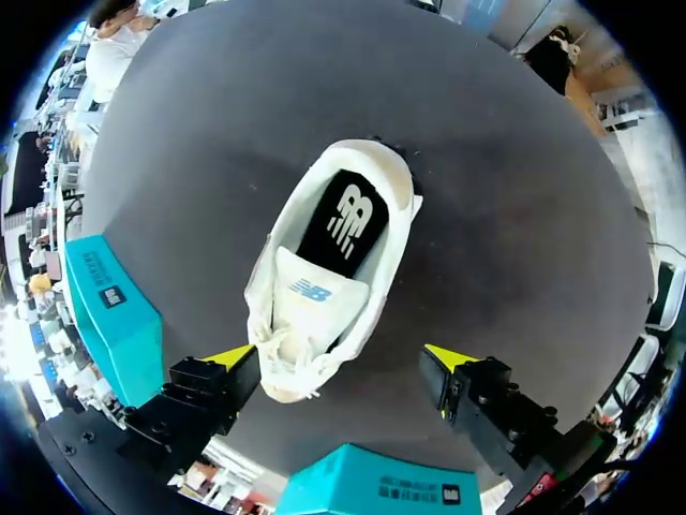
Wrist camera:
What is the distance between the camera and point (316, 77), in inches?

7.8 in

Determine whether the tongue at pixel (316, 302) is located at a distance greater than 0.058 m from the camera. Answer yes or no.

Yes

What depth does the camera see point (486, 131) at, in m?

0.177 m

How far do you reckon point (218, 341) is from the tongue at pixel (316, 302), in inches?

10.0 in

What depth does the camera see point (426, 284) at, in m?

0.225 m

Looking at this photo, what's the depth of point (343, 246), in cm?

19.2 cm

